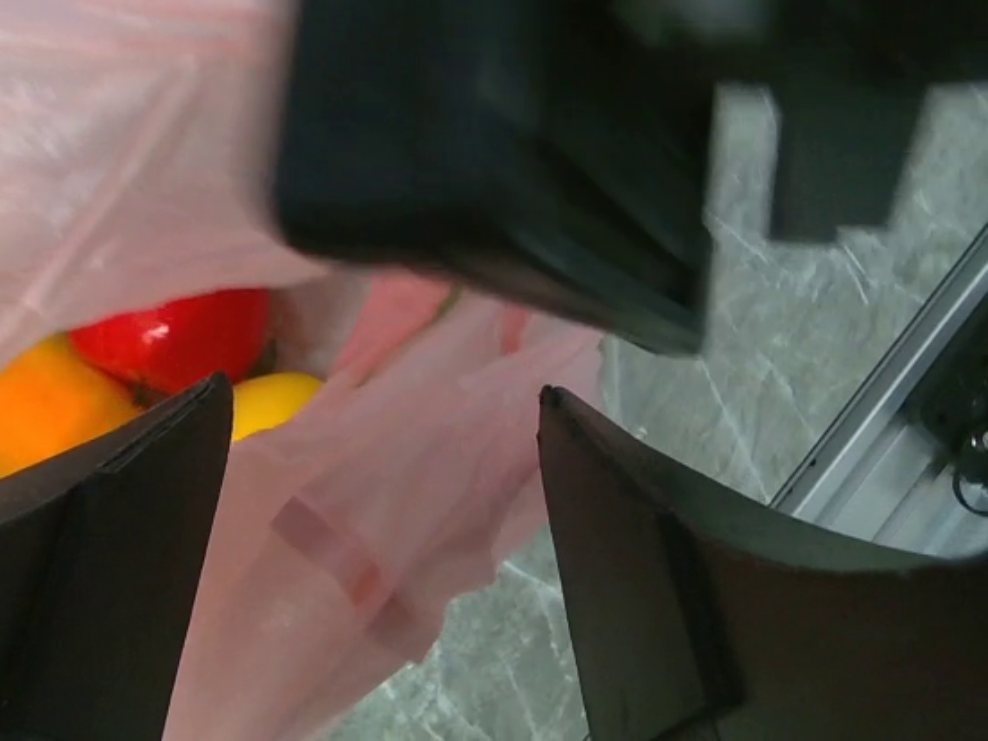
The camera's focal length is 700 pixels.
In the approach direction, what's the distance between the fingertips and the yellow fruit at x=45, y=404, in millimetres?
Looks like 63 millimetres.
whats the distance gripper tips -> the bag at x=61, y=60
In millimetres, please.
96 millimetres in a straight line.
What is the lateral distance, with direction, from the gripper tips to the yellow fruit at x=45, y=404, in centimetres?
Something like 13.7 centimetres left.
